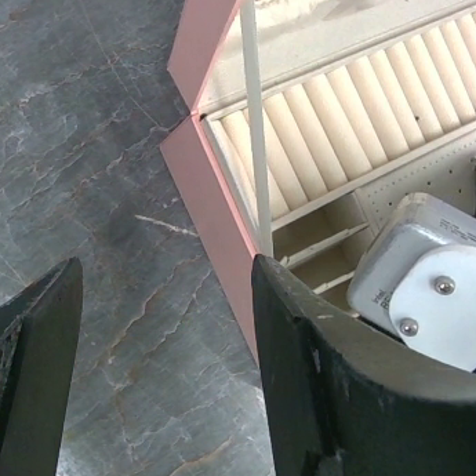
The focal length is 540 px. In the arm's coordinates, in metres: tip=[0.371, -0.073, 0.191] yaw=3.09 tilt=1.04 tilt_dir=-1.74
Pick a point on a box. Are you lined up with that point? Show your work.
Box: pixel (366, 46)
Going straight down, the gripper lands at: (107, 275)
Offset right in the image: about 0.129 m
Offset up in the image: about 0.121 m
Image right, in the arm's axes = (cos(yaw), sin(yaw)) = (cos(3.09), sin(3.09)) = (-0.999, 0.052)
Image up, in the arm's axes = (-sin(yaw), cos(yaw)) = (-0.052, -0.999)
Move = offset right * image right + offset up * image up = 0.129 * (-0.999, 0.052) + 0.121 * (-0.052, -0.999) = (-0.135, -0.114) m
Goal = tip + move = (0.371, -0.073) + (-0.135, -0.114) = (0.236, -0.187) m
Distance to move = sqrt((-0.135)^2 + (-0.114)^2) = 0.177 m
Lined up (within 0.02 m)? 0.177 >= 0.02, so no
